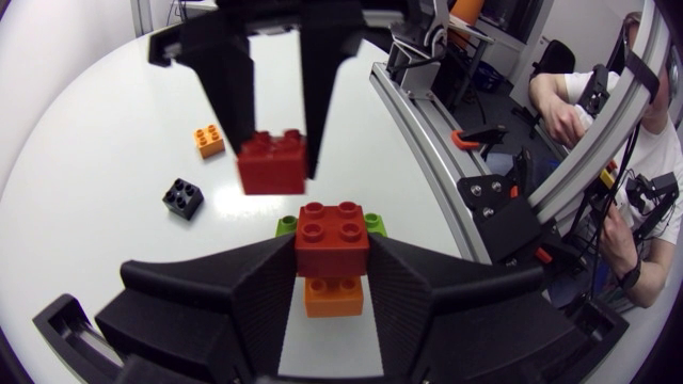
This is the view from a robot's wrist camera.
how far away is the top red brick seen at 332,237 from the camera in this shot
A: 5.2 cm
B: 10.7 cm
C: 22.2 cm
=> B
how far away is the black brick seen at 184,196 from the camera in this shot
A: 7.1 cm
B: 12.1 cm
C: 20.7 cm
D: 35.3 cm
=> C
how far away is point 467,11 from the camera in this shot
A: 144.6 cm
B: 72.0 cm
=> A
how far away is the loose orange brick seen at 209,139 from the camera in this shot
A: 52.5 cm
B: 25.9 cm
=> B
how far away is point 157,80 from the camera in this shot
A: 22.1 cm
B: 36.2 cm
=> B
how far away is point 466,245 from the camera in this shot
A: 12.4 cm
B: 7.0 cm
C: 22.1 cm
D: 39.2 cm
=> C
